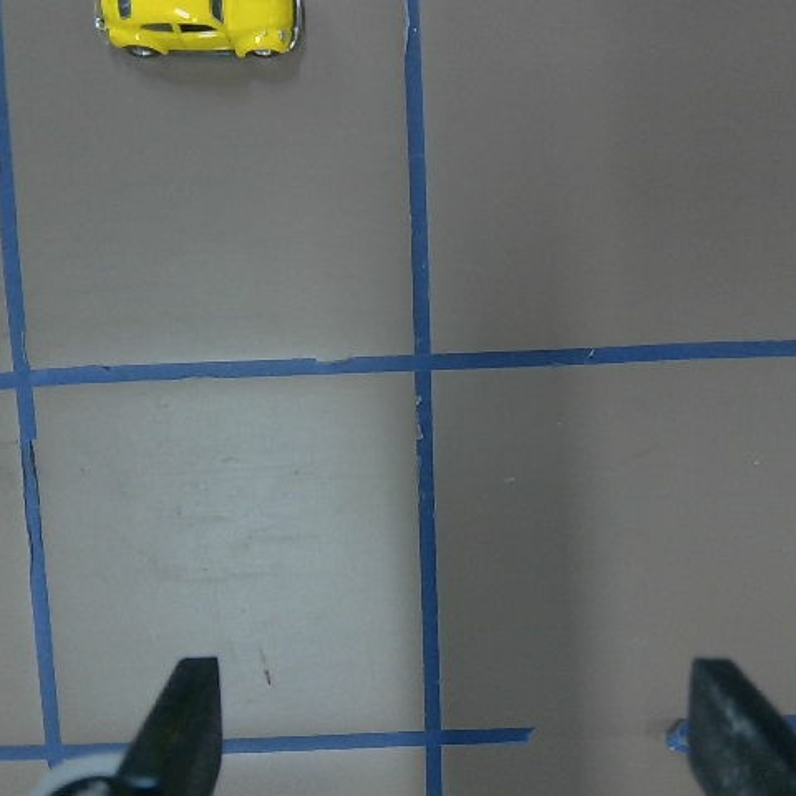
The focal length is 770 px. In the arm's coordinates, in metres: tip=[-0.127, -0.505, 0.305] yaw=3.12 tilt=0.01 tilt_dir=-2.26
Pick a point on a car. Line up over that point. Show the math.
Car: at (264, 29)
Where the gripper would land: (407, 443)
Error right in the picture ≈ -0.076 m
Error up in the picture ≈ 0.236 m
Picture right, in the arm's axes = (cos(yaw), sin(yaw)) = (cos(3.12), sin(3.12)) = (-1.000, 0.022)
Picture up, in the arm's axes = (-sin(yaw), cos(yaw)) = (-0.022, -1.000)
Move = error right × picture right + error up × picture up = -0.076 × (-1.000, 0.022) + 0.236 × (-0.022, -1.000) = (0.071, -0.238) m
Target = tip + move = (-0.127, -0.505) + (0.071, -0.238) = (-0.056, -0.743) m
Distance to move = √(0.071² + (-0.238)²) = 0.248 m
Lined up already (within 0.02 m)? 0.248 ≥ 0.02, so no
